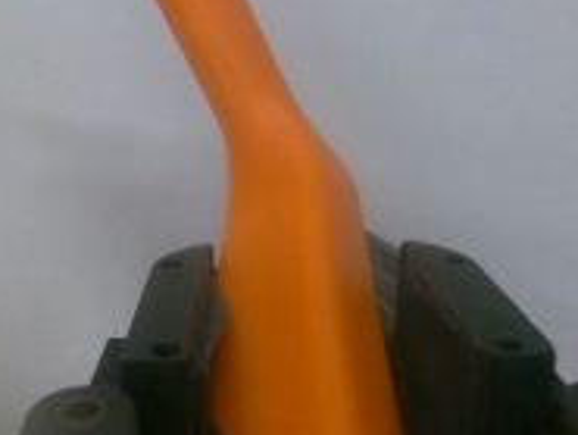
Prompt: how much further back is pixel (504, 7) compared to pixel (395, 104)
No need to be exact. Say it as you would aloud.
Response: four centimetres

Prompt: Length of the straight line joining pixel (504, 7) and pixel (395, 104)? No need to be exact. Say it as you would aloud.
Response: seven centimetres

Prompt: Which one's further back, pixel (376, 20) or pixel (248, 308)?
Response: pixel (376, 20)

